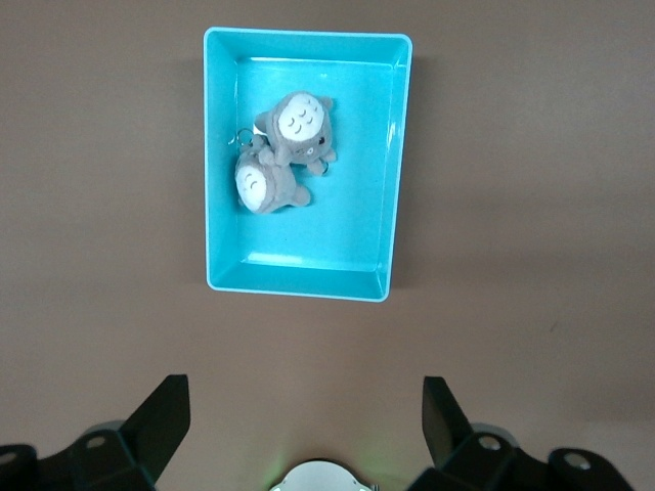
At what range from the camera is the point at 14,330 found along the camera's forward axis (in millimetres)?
672

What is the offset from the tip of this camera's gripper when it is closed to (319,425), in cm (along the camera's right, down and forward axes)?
(-0.9, 24.1, 52.1)

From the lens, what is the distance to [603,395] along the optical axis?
64.5 centimetres

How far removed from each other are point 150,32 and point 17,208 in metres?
0.347

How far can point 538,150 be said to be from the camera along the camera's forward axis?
0.560 meters

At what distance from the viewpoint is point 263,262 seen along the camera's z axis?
62.1 centimetres

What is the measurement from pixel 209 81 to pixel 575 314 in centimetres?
62.6

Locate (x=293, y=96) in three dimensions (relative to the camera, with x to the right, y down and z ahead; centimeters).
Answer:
(-4.8, -19.7, 50.9)

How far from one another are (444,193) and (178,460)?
661 mm

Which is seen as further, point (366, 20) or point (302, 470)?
point (302, 470)

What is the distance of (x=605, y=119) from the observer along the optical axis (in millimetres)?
545

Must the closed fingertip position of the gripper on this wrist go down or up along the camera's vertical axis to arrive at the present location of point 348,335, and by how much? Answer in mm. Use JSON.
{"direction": "down", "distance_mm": 75}

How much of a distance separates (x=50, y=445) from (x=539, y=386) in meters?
0.874

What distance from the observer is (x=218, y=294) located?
0.638m

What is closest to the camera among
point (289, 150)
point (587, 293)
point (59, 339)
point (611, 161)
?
point (289, 150)

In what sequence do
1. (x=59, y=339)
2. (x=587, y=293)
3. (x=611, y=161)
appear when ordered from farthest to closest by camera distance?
(x=59, y=339) → (x=587, y=293) → (x=611, y=161)

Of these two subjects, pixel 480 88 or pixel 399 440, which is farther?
pixel 399 440

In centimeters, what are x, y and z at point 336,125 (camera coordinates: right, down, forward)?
(0.8, -17.9, 56.9)

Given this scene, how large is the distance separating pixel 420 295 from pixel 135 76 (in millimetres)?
531

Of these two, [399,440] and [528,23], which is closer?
[528,23]

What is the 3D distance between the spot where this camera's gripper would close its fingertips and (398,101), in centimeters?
43.0

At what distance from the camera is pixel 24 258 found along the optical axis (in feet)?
2.099

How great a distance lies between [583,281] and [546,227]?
0.108 metres

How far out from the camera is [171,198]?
605 millimetres

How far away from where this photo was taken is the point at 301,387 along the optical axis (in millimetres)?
669

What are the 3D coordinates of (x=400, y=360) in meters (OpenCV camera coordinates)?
(0.114, 0.181, 0.649)

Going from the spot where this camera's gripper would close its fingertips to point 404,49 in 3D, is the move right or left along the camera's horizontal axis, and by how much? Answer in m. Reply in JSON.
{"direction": "right", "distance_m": 0.098}
